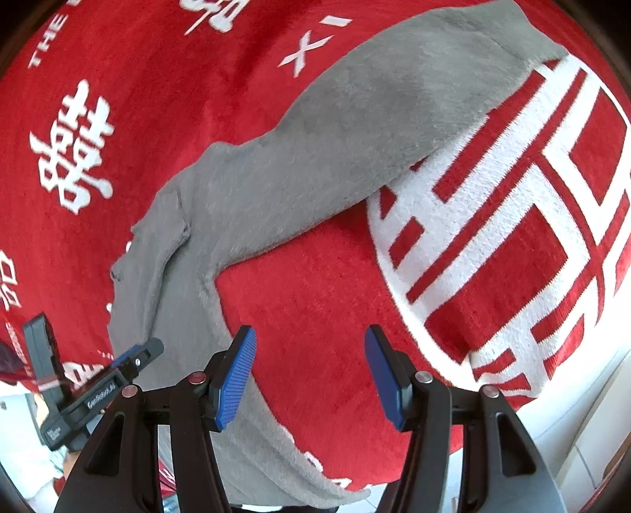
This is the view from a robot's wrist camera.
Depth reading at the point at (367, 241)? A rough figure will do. approximately 0.18 meters
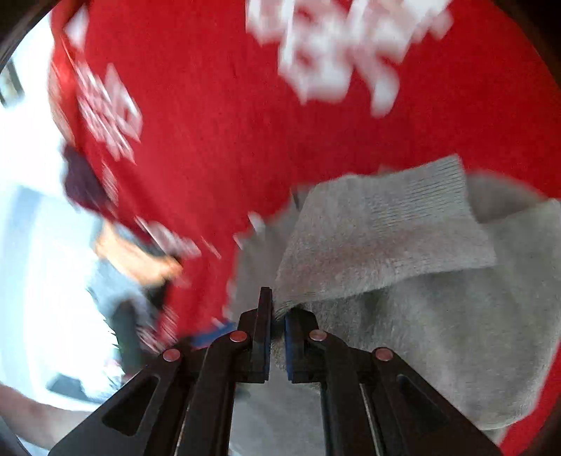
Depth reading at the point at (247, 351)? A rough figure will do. approximately 0.07 meters
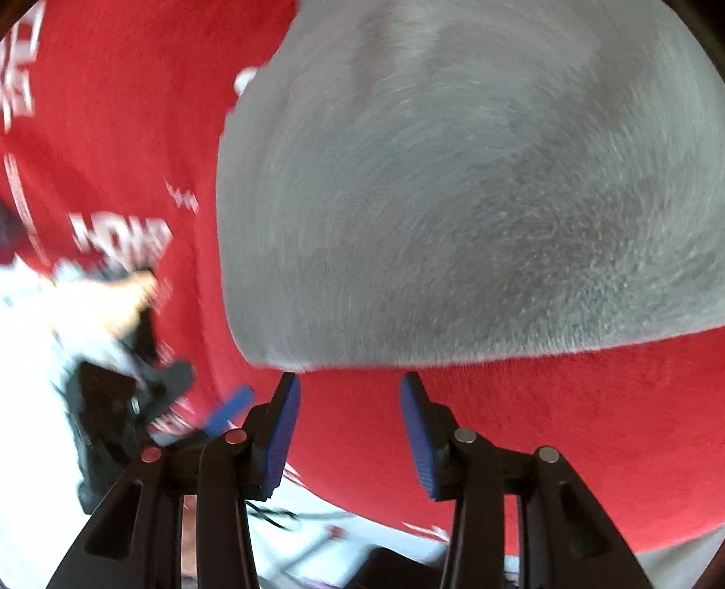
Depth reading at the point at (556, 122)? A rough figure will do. approximately 0.07 meters
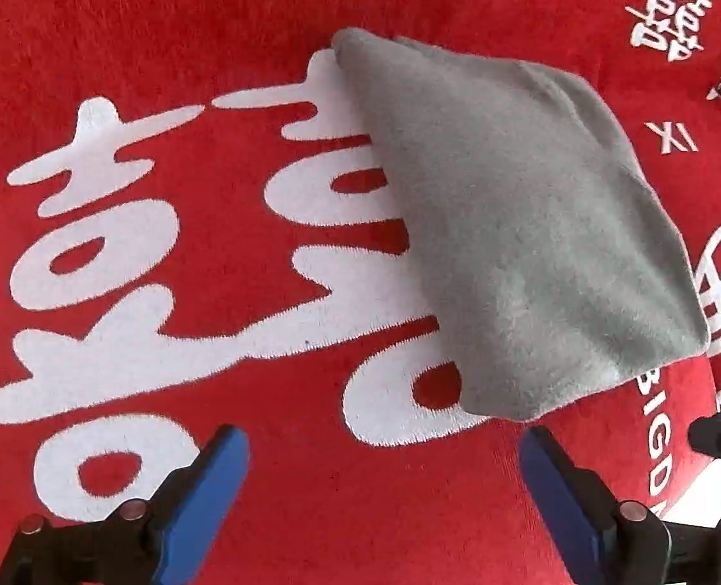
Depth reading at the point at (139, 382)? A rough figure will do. approximately 0.19 meters
